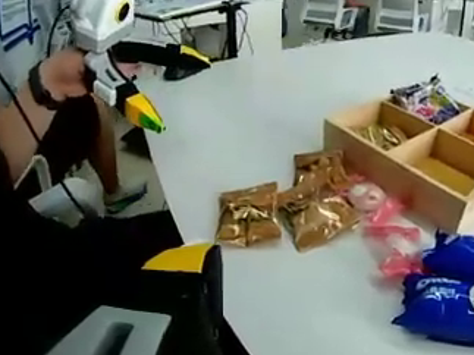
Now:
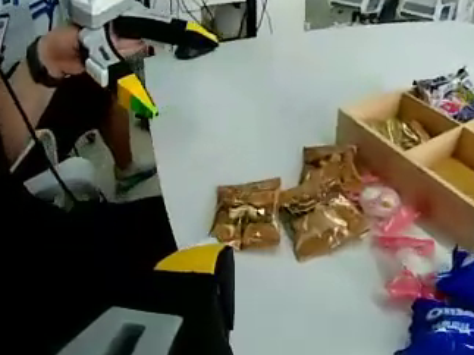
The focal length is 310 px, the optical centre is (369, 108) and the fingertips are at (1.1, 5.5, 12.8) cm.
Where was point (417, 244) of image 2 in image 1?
[404, 231]
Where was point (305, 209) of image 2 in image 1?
[301, 206]
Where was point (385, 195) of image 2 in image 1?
[371, 191]
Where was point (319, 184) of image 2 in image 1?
[311, 184]
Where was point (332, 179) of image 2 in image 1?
[322, 180]
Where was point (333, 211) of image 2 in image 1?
[326, 207]
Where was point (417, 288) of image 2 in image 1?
[406, 265]
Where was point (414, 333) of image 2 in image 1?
[407, 304]
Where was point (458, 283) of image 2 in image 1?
[442, 258]
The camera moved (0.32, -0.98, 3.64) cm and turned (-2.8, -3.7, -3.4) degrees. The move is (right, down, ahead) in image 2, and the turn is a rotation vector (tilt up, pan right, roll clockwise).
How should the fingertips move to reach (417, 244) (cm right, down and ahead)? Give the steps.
Match in image 1: (404, 231)
Lens distortion: too large to triangulate
Depth: about 24.0 cm
Right of the camera: about 4.0 cm
Down from the camera: about 11.4 cm
From the fingertips = (right, down, depth) - fingertips = (4.0, 11.4, 24.0) - (1.1, 5.5, 12.8) = (2.9, 5.9, 11.2) cm
Would closing now pinch that exact spot? no
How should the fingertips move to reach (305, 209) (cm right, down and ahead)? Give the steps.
Match in image 1: (301, 206)
Lens distortion: small
With the camera's turn undone = (301, 206) rotated by (2.8, 3.7, 3.4) degrees = (317, 185)
Disparity in y = 185 - 209 = -24 px
Pixels from centre = 185 - 108 = 77 px
Depth = (focal length * move down - pixels from centre * move ahead) / disparity = (310 * (-0.98) - 77 * 3.64) / (-24) = (-303.8 - 280.28) / (-24) = -584.08 / (-24) = 24.3 cm
Right of the camera: about -5.3 cm
Down from the camera: about 8.3 cm
From the fingertips = (right, down, depth) - fingertips = (-5.3, 8.3, 24.3) - (1.1, 5.5, 12.8) = (-6.4, 2.8, 11.5) cm
Would closing now pinch that exact spot? no
